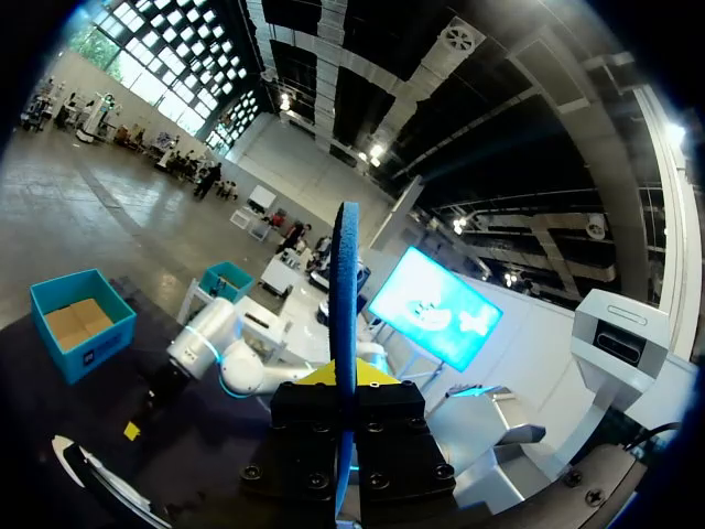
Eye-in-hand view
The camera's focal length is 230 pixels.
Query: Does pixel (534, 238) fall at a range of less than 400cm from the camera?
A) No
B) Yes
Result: A
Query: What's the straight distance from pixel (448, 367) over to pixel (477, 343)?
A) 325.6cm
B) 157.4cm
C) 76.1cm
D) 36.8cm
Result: B
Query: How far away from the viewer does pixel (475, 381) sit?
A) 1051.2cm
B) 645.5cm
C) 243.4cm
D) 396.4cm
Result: C
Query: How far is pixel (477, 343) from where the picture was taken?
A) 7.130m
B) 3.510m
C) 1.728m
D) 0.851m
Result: C
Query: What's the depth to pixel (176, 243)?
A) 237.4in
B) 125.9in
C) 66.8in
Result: B
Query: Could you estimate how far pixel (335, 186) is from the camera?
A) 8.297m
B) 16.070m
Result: A
